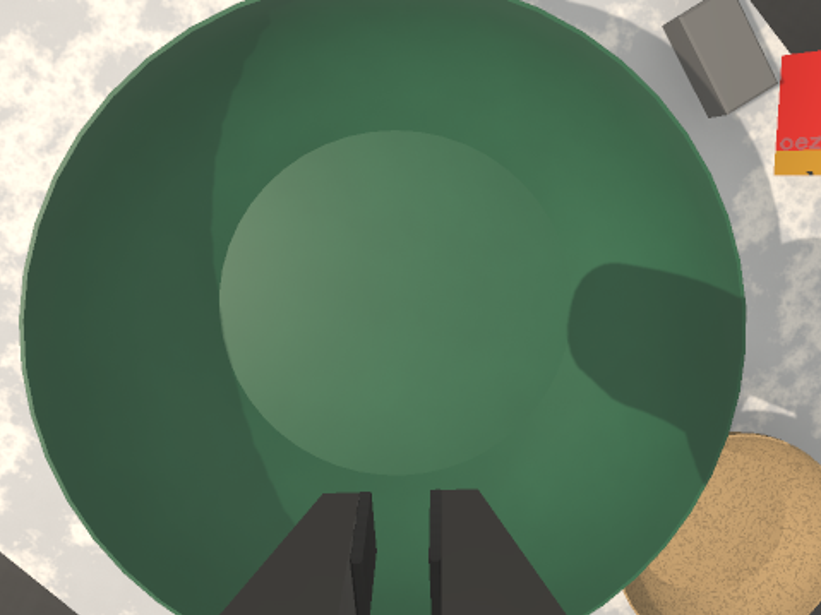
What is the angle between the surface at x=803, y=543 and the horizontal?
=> 47°.
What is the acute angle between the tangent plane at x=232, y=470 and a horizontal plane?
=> 50°.
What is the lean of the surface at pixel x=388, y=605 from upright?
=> 18°.
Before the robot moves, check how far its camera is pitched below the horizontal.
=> 79°.
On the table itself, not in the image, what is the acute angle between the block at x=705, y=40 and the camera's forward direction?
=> 29°.
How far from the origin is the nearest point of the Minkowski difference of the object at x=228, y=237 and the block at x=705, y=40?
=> 5.7cm.
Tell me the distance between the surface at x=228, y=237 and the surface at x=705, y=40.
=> 21.6cm.
